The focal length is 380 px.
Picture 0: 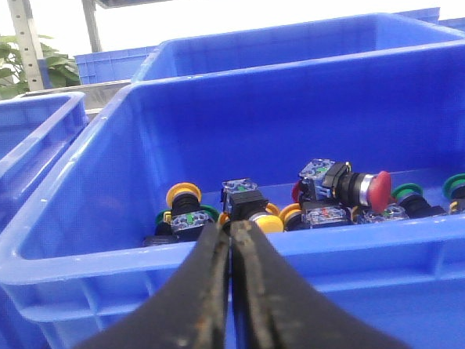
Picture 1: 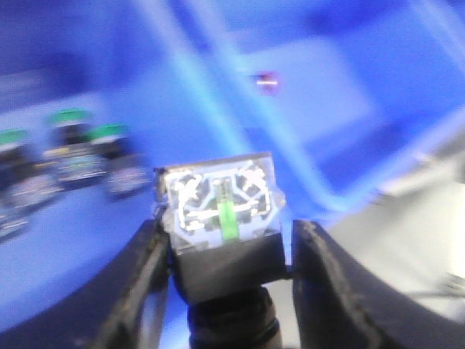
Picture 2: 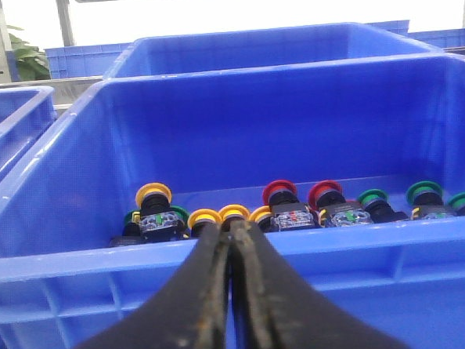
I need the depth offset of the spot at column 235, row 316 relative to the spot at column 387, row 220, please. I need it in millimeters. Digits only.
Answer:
-292
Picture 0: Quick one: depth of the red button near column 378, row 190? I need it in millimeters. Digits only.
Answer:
345
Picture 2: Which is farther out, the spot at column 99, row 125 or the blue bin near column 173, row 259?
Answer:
spot at column 99, row 125
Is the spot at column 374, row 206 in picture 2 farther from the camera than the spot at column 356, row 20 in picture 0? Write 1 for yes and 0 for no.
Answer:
0
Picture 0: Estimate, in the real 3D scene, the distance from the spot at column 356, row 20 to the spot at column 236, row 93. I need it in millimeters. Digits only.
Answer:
406
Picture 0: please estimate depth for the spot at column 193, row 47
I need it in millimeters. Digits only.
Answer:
743
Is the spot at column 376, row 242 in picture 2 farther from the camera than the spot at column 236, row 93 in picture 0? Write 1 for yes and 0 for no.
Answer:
0
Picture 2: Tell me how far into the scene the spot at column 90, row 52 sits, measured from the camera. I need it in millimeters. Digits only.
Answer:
1424
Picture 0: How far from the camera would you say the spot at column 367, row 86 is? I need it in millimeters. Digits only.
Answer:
451
